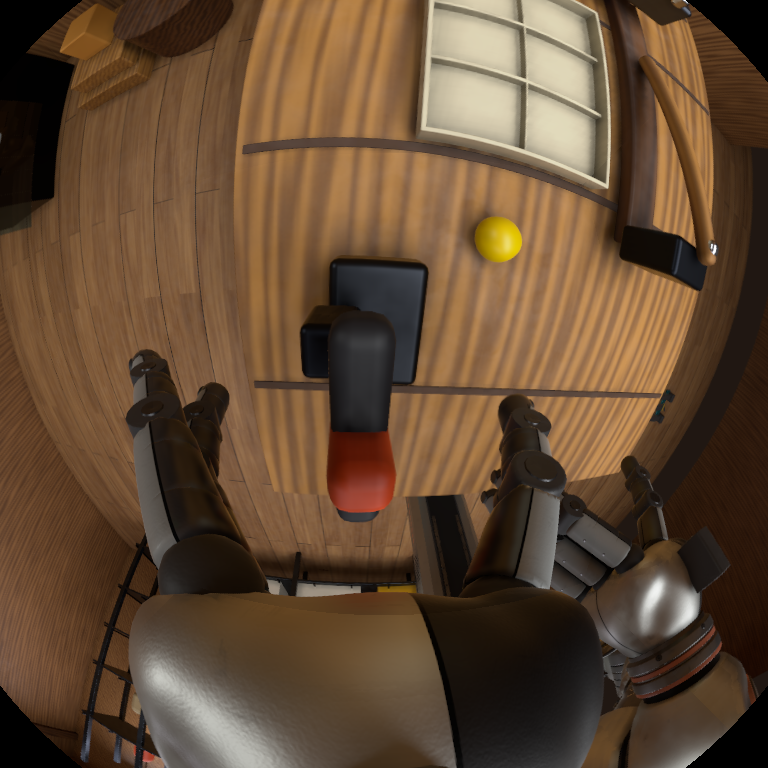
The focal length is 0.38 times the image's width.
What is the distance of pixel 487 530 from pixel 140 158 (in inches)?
66.02

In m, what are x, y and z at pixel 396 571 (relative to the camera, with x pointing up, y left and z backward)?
(-1.791, -0.119, -2.419)

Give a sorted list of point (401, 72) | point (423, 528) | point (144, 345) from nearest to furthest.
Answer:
point (401, 72) < point (423, 528) < point (144, 345)

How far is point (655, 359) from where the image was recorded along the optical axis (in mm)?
393

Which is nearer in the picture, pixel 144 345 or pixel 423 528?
pixel 423 528

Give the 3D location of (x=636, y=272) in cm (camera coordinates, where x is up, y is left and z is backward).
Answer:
(17.2, -38.9, -31.2)

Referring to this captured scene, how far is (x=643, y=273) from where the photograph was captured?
1.024 ft

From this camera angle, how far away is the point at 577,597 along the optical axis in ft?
0.402

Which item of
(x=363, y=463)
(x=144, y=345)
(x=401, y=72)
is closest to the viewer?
(x=363, y=463)

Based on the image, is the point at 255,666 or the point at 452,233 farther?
the point at 452,233

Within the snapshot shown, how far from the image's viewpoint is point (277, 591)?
1.848 meters

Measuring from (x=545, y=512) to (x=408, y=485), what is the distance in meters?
0.446

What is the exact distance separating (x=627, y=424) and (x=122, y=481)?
3.120 metres

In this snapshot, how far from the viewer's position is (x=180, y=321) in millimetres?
1141

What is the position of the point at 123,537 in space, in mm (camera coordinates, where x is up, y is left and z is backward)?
(-1919, 3257, -2285)

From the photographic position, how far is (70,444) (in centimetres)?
151.3

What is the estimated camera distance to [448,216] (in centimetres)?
28.5

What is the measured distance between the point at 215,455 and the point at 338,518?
6.703 feet

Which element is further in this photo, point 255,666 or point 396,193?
point 396,193

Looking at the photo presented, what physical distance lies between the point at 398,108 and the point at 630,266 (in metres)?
0.386

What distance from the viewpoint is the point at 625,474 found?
0.649ft

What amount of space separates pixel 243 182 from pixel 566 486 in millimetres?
2554

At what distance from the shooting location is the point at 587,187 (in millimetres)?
256
